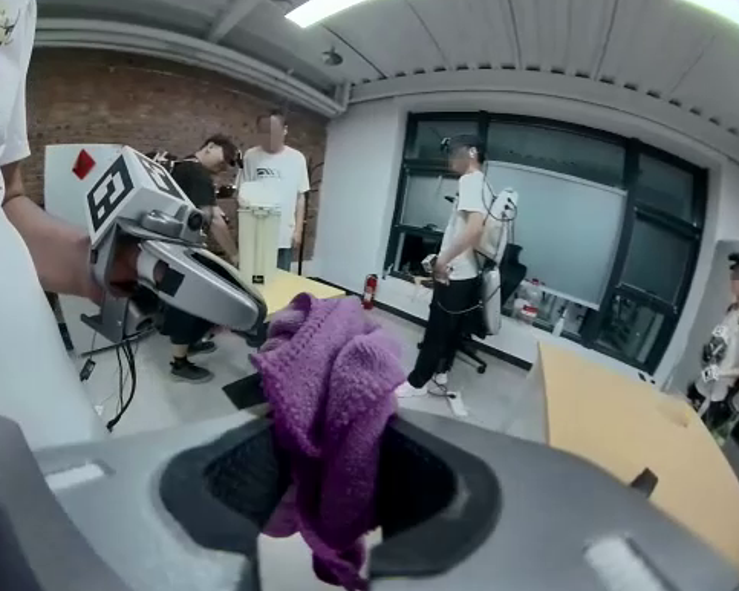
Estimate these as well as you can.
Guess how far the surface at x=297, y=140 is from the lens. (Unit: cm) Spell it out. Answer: Two hundred forty-four centimetres.
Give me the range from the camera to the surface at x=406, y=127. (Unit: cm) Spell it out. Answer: Two hundred forty-five centimetres.
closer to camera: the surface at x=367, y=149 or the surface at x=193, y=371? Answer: The surface at x=193, y=371.
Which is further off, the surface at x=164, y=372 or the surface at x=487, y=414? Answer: The surface at x=487, y=414.
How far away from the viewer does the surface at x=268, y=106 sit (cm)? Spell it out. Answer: One hundred ninety-eight centimetres.
